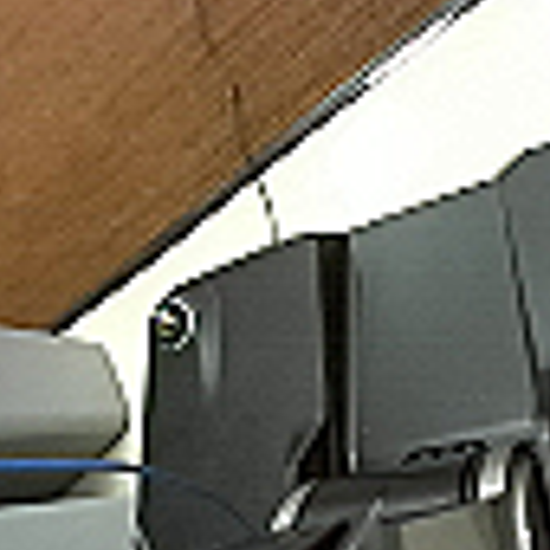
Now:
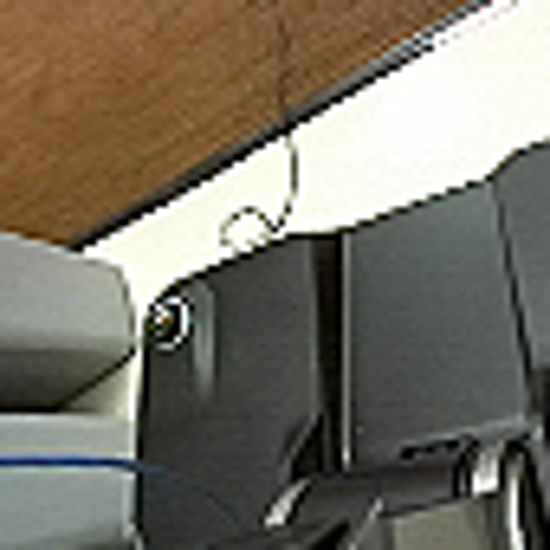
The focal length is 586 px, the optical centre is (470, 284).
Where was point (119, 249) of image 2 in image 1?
[98, 325]
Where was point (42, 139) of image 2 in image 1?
[6, 232]
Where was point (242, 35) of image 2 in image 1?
[193, 98]
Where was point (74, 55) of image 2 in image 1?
[28, 145]
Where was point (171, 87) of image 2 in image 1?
[130, 159]
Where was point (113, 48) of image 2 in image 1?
[66, 132]
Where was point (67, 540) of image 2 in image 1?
out of view
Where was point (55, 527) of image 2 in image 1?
out of view
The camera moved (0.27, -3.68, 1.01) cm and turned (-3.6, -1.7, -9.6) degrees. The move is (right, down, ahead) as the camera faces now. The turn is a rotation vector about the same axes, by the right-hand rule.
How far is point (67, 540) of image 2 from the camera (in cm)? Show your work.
Match in image 1: out of view, so can't triangulate
Depth: about 75.6 cm
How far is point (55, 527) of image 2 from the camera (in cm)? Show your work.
Match in image 1: out of view, so can't triangulate
Depth: about 74.8 cm
